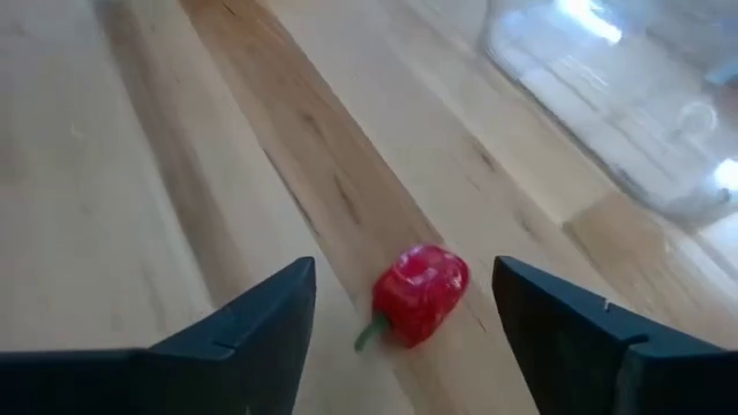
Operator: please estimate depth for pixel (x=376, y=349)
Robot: 13.2 centimetres
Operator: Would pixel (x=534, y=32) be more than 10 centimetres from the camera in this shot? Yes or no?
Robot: yes
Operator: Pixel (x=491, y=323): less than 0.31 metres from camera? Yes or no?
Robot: yes
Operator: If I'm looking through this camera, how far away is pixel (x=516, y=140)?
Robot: 17.7 centimetres
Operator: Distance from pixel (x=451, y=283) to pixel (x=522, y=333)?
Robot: 3.9 centimetres
